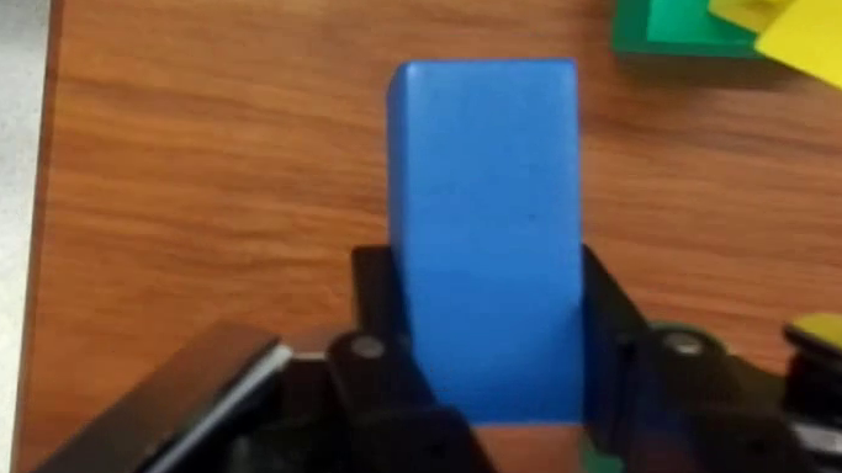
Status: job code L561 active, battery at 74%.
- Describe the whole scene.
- A dark gripper reaches in from the bottom of the view with a blue rectangular block between its jaws. Below it is a brown wood-grain surface, with a pale strip along the left edge. Part of a green object with yellow pieces shows in the top right corner.
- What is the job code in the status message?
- L561
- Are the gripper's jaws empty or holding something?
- The jaws are closed around an object, holding it between them.
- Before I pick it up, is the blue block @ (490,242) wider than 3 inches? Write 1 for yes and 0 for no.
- 0
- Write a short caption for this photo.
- A robot gripper holds a blue block above a wooden surface.
